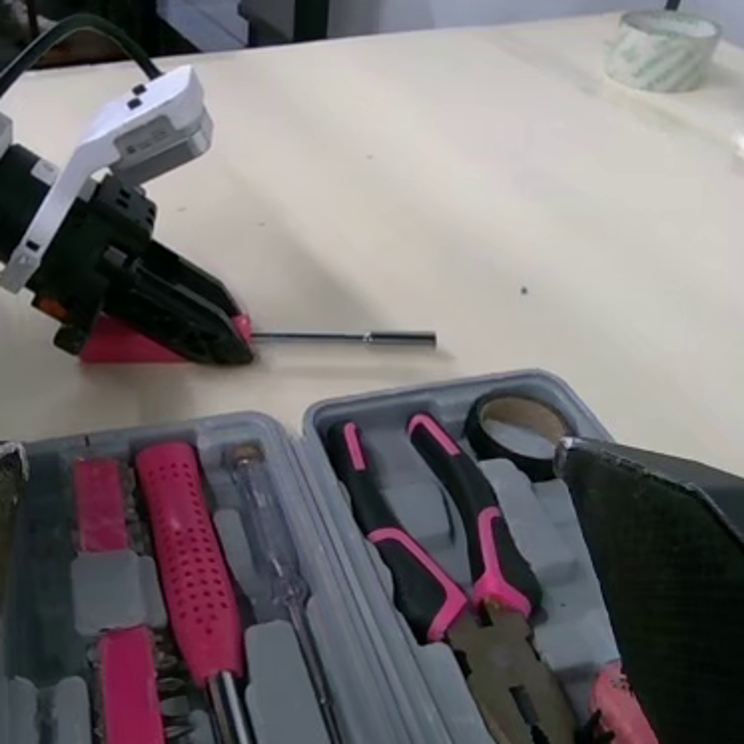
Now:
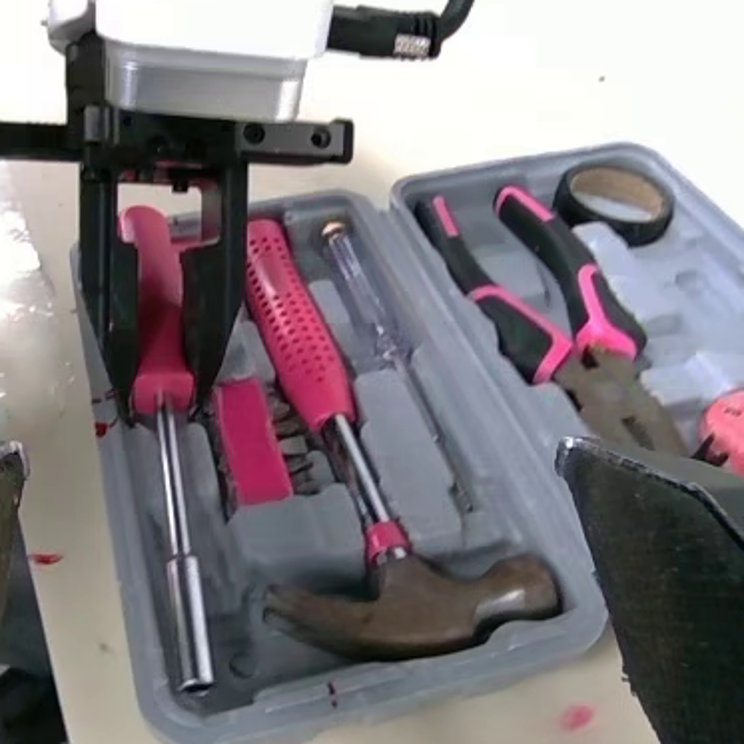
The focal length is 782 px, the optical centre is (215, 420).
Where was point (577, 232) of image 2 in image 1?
[482, 467]
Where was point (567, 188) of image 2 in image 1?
[476, 418]
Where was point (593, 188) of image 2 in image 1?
[502, 415]
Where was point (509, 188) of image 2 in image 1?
[420, 416]
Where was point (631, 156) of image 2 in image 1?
[539, 385]
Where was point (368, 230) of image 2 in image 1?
[277, 459]
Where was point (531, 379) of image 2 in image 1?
[423, 638]
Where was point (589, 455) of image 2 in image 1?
on the gripper
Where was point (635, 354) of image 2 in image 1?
[529, 610]
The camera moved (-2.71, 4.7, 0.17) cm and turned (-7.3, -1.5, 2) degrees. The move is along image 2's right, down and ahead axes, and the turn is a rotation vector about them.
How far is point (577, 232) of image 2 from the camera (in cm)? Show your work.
In image 1: (482, 467)
Lens distortion: small
With the camera's turn undone = (482, 467) rotated by (7.3, 1.5, -2) degrees = (505, 357)
Shift in y = 357 − 232 = 125 px
Pixels from centre = 357 − 420 = -63 px
Depth = (focal length × move down − pixels from centre × move ahead) ÷ shift = (782 × 4.7 − (-63) × 0.17) ÷ 125 = (3675.4 − (-10.71)) ÷ 125 = 3686.11 ÷ 125 = 29.5 cm
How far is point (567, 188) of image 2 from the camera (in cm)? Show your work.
In image 1: (476, 418)
Lens distortion: small
With the camera's turn undone = (476, 418) rotated by (7.3, 1.5, -2) degrees = (500, 308)
Shift in y = 308 − 188 = 120 px
Pixels from centre = 308 − 420 = -112 px
Depth = (focal length × move down − pixels from centre × move ahead) ÷ shift = (782 × 4.7 − (-112) × 0.17) ÷ 120 = (3675.4 − (-19.04)) ÷ 120 = 3694.44 ÷ 120 = 30.8 cm
